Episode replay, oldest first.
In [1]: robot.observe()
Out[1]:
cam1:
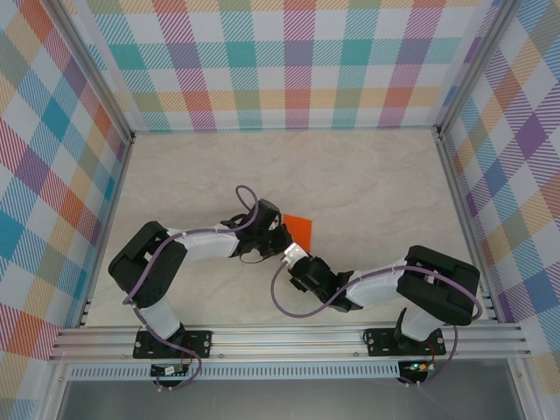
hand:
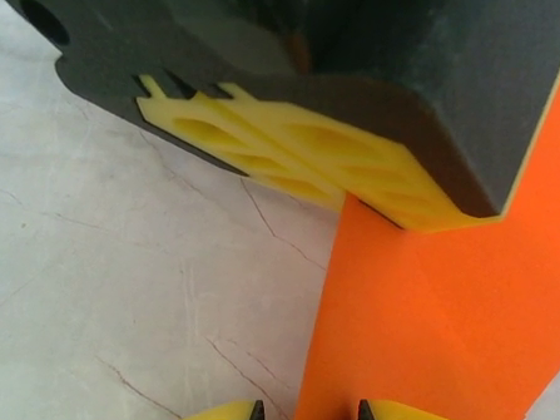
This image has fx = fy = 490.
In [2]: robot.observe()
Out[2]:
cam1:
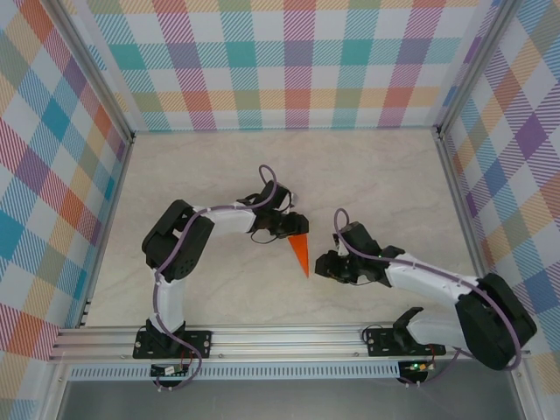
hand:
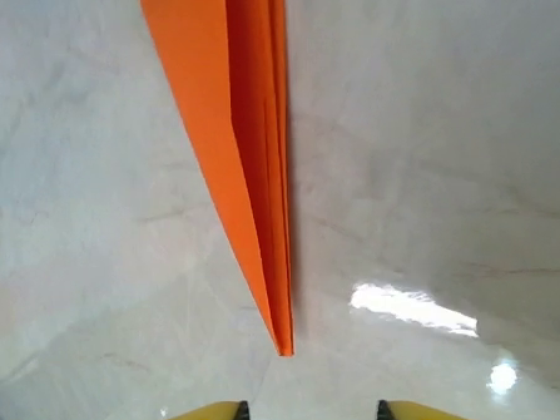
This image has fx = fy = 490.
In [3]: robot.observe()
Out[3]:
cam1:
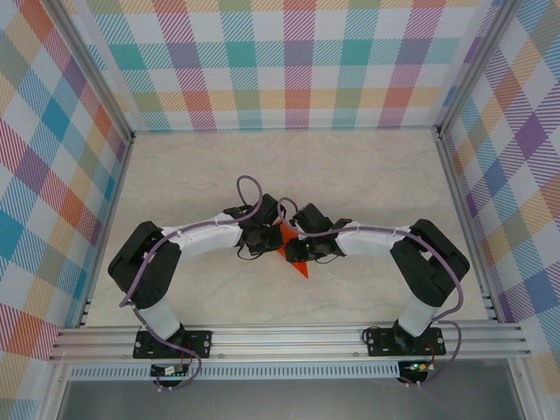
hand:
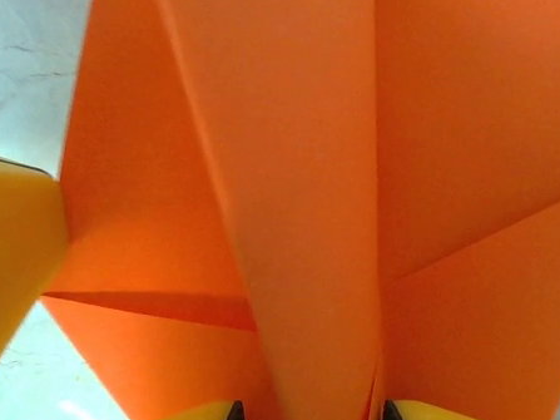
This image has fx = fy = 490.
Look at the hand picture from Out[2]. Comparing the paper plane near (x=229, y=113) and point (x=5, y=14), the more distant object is point (x=5, y=14).
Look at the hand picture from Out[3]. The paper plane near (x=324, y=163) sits 8.3 cm from the camera.
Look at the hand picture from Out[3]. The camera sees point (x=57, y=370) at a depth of 13.6 cm.
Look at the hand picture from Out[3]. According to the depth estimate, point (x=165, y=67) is 10.4 cm from the camera.
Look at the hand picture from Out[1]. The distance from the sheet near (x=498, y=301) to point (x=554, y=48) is 7.8 cm.
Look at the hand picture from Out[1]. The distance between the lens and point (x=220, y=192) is 13.0 cm.
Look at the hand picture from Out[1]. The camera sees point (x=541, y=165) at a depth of 14.0 cm.
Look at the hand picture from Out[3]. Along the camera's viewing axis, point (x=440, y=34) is 8.4 cm out.
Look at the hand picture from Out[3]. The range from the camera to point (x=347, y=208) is 8.6 cm.
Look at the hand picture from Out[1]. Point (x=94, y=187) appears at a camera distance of 12.3 cm.
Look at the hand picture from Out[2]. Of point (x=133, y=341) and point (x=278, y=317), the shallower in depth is point (x=278, y=317).
